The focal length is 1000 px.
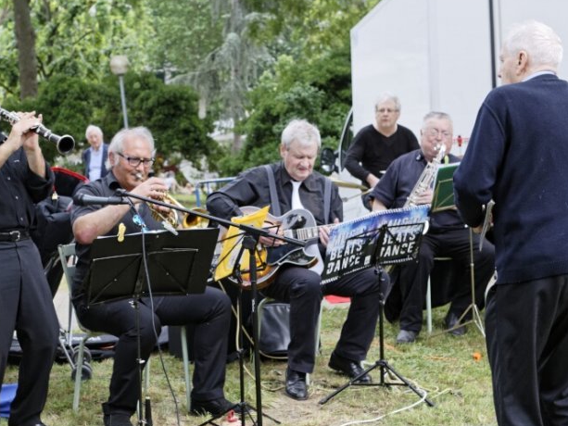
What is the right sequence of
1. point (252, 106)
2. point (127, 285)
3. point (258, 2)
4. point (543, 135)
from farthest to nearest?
point (252, 106) → point (258, 2) → point (127, 285) → point (543, 135)

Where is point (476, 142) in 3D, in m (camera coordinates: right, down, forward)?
(0.74, -0.27, 3.95)

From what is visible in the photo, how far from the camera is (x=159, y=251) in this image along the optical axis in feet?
15.3

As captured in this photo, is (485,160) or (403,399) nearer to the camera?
(485,160)

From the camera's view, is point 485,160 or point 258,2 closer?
point 485,160

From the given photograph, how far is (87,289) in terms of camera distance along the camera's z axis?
4.60 m

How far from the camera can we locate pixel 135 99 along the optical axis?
71.9 feet

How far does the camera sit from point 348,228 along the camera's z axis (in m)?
5.92

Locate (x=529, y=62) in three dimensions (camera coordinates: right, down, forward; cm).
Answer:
(96, -59, 403)

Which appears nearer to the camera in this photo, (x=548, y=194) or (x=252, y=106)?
(x=548, y=194)

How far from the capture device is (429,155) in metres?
7.96

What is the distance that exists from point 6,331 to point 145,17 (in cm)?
3174

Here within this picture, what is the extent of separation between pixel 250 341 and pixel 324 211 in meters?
1.06

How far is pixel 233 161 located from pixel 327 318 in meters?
12.3

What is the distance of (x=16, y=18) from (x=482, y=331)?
15424mm

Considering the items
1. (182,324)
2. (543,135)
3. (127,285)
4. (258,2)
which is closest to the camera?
(543,135)

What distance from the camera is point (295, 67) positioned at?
21723mm

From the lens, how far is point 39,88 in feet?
76.0

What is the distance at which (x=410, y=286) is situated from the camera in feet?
26.4

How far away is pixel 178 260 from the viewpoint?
4794mm

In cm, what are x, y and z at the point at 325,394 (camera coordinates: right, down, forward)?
(26, 115, 633)

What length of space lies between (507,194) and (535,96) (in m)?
0.39

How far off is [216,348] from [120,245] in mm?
1439
